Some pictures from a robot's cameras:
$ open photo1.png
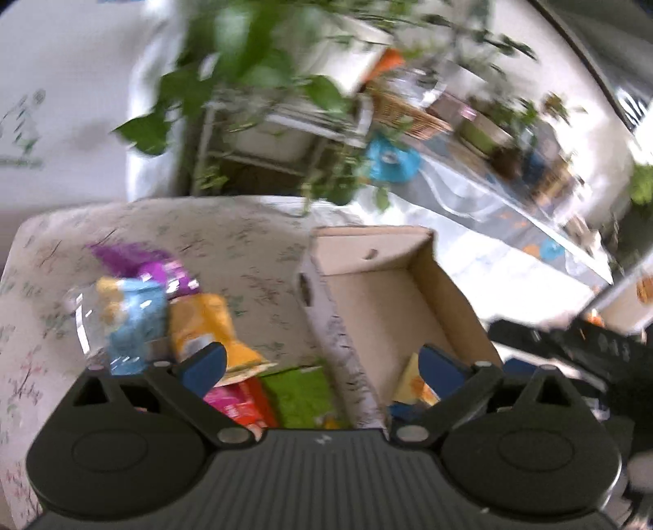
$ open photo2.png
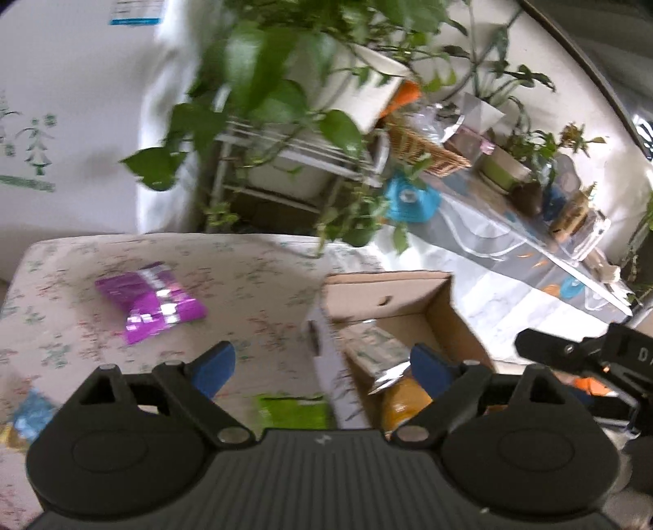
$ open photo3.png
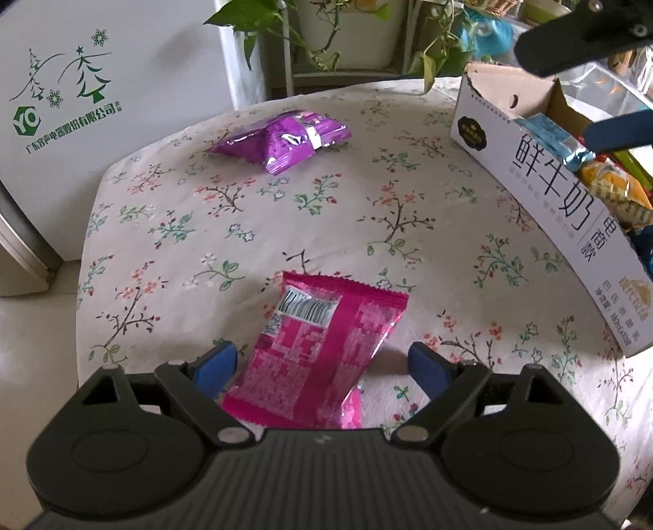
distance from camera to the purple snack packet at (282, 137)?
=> Approx. 22.3 cm.
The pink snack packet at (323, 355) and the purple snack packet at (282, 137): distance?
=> Approx. 17.2 cm.
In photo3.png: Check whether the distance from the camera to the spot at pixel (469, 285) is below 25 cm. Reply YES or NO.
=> YES.
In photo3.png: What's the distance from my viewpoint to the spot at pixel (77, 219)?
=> Approx. 43.5 cm.
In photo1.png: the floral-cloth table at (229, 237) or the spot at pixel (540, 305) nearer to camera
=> The floral-cloth table at (229, 237).
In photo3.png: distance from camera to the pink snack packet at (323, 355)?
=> Approx. 14.1 cm.
